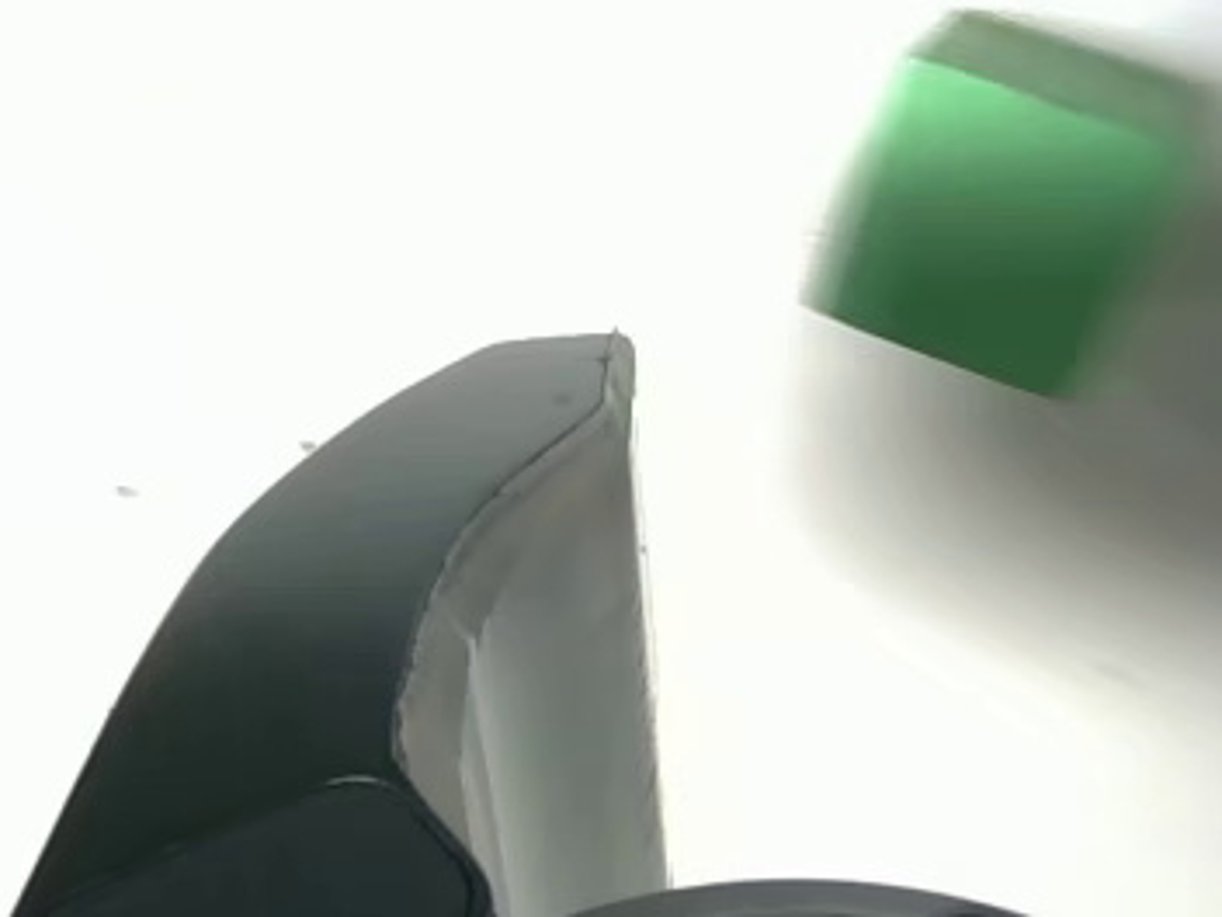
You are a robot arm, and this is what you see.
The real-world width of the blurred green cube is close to 0.040 metres.
